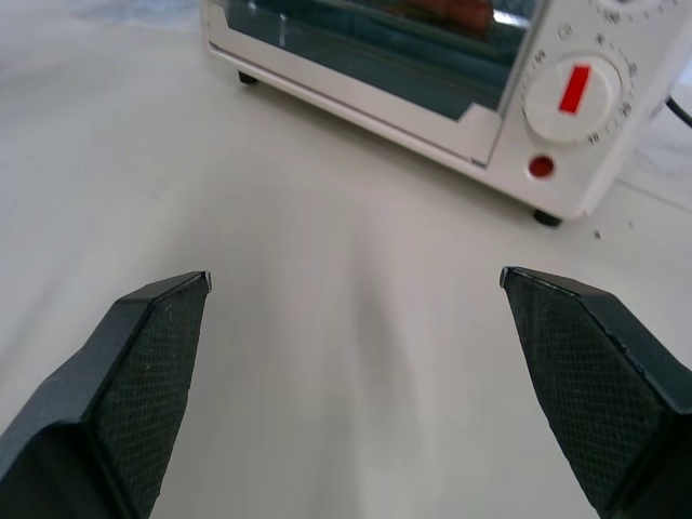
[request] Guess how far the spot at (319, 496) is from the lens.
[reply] Approx. 13.9 centimeters.
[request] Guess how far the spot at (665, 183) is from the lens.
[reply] Approx. 30.7 centimeters.
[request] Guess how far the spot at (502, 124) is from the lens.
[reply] Approx. 24.3 centimeters.
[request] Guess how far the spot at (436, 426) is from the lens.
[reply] Approx. 15.9 centimeters.
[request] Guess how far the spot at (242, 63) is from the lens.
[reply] Approx. 33.0 centimeters.
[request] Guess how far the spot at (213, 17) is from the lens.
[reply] Approx. 32.6 centimeters.
